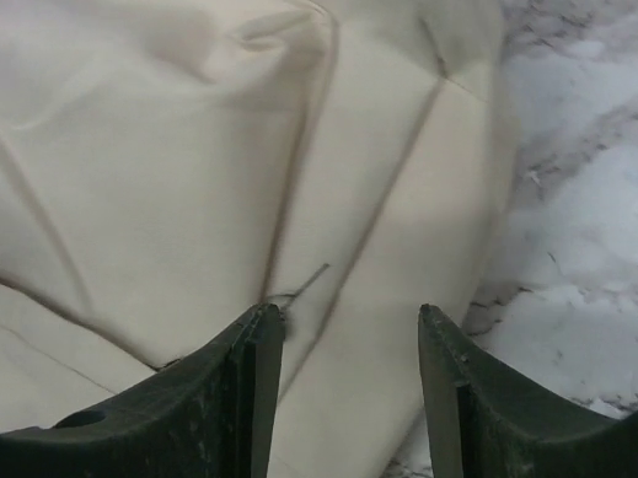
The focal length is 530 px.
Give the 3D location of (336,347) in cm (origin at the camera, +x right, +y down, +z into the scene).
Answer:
(0.7, 4.2, 20.6)

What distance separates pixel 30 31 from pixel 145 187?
0.221 ft

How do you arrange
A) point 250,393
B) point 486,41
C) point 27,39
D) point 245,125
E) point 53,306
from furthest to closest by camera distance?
1. point 53,306
2. point 27,39
3. point 245,125
4. point 486,41
5. point 250,393

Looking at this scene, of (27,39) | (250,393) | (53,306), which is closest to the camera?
(250,393)

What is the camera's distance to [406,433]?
0.20 metres

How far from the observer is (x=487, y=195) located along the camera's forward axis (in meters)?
0.16

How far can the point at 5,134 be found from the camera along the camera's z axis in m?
0.22

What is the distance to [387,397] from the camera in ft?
0.65

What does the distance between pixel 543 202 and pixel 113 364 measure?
183 mm

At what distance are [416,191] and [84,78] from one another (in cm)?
11.9

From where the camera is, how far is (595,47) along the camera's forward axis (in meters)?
0.19

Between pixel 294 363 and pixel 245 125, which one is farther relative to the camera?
pixel 294 363

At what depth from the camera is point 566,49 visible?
0.646ft

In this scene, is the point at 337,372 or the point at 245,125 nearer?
the point at 245,125

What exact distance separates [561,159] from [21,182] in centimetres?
21.4

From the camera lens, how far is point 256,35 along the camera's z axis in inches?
6.81

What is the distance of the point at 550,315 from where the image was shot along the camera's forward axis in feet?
0.65

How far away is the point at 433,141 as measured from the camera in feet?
0.55

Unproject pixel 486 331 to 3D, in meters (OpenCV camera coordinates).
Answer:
(0.067, 0.037, 0.208)

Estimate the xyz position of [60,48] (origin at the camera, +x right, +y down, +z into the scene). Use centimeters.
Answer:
(-8.8, -6.5, 19.2)

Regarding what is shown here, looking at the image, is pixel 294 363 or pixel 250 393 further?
pixel 294 363

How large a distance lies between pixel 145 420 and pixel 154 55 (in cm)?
13.6

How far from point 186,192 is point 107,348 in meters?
0.08
